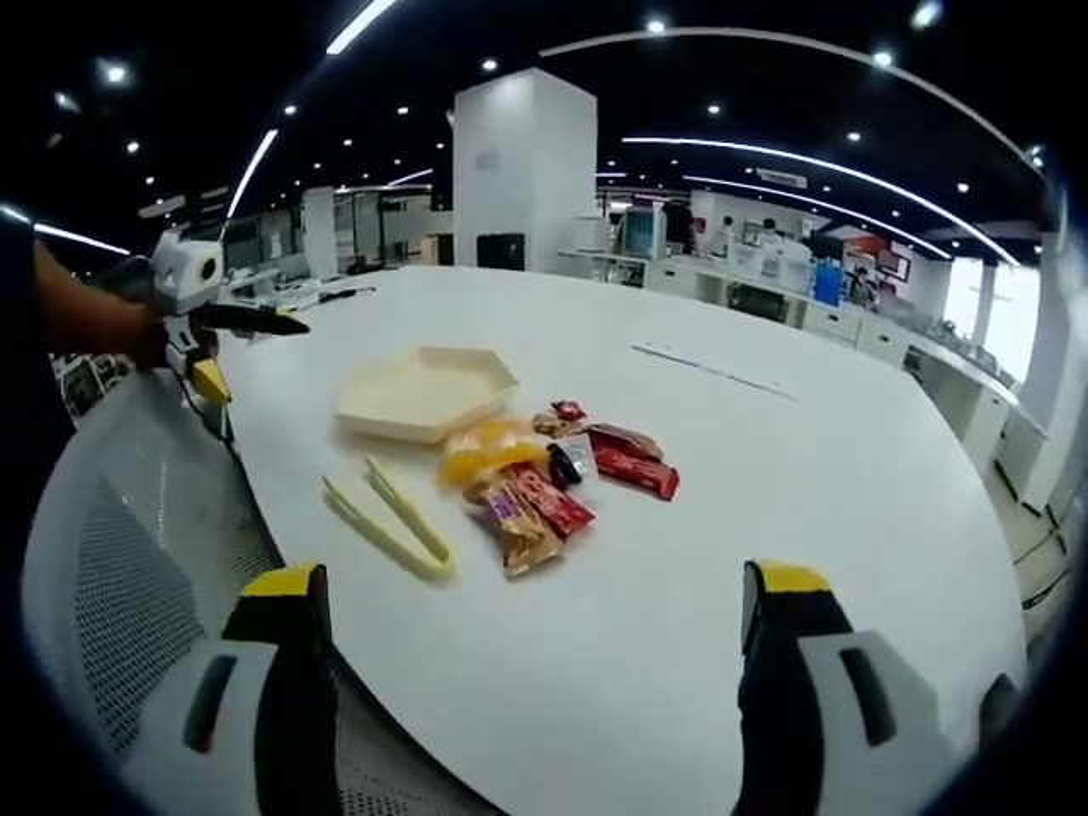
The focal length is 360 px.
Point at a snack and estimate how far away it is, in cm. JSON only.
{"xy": [655, 476], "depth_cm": 28.5}
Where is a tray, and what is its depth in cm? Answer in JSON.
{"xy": [432, 391], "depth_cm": 42.8}
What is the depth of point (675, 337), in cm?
66.6
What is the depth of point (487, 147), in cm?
265.6
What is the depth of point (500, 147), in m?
2.582
